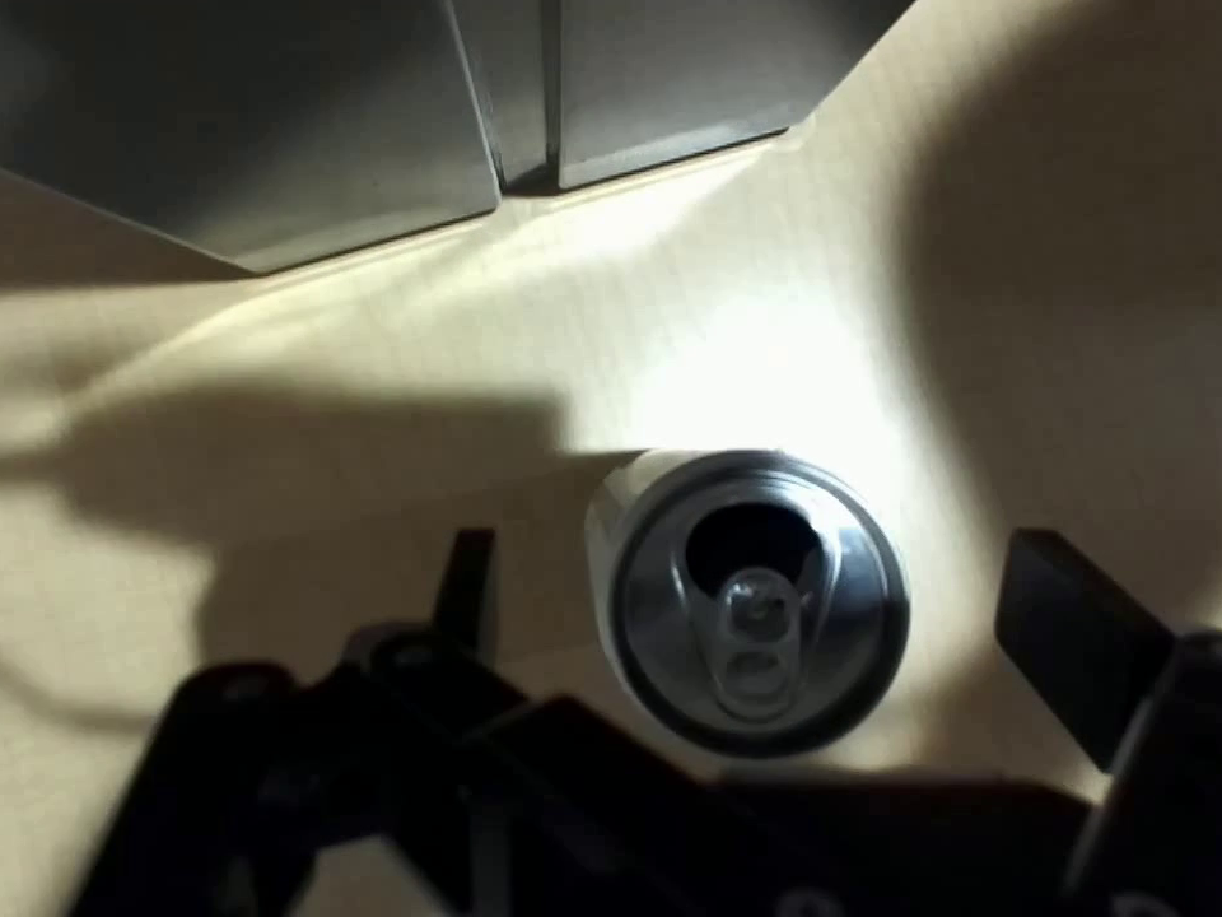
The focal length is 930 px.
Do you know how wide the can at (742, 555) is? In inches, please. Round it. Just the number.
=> 2
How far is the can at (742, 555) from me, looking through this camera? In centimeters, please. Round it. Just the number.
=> 17
